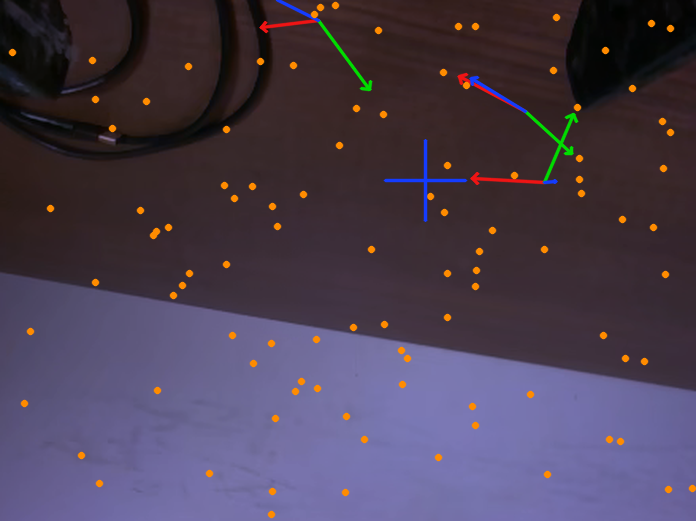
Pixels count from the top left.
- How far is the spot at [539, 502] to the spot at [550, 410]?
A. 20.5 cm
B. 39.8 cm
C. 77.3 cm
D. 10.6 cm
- D
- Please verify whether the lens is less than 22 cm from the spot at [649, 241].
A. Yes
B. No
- B
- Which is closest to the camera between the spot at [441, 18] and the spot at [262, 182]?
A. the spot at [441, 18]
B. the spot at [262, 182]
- A
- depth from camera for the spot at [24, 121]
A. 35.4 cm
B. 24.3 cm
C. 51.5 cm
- A
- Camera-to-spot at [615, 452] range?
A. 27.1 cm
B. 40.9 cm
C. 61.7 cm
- C
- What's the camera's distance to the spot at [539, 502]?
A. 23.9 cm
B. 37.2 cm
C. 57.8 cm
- C
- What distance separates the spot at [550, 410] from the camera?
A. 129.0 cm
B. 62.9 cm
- B
